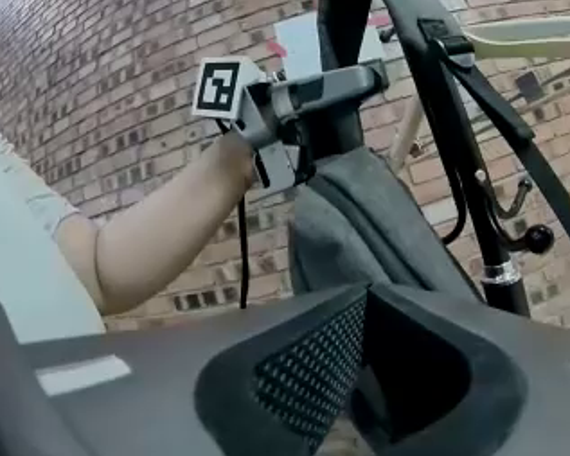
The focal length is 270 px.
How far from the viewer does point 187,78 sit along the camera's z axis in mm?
803

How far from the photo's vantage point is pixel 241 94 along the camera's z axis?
25.2 cm

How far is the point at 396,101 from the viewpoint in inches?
25.02

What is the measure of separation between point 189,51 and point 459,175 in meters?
0.909

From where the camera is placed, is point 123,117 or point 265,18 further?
point 123,117

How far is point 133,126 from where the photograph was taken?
2.894 feet

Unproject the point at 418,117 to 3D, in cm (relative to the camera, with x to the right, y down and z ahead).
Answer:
(19.7, -16.4, 35.1)

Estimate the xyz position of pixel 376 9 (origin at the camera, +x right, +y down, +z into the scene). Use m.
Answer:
(0.236, -0.646, 0.605)

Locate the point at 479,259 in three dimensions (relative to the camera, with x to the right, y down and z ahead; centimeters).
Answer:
(52.1, 11.6, 63.8)

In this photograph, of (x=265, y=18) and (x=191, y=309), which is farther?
(x=191, y=309)

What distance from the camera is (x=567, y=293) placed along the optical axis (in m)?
0.574

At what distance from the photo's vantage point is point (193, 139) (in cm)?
82.0

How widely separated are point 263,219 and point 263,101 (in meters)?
0.547

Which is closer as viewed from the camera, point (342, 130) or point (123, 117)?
point (342, 130)

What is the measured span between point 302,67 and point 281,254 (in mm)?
537

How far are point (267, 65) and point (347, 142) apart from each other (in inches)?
23.94

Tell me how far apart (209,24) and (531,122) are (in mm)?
1082

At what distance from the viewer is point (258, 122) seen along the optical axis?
255 millimetres

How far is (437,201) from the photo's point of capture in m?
0.648

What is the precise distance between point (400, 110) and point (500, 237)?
1.789 ft

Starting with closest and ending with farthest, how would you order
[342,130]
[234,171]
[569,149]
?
[342,130] → [234,171] → [569,149]

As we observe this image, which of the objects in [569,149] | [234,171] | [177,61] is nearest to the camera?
[234,171]

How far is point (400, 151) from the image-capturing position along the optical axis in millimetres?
417
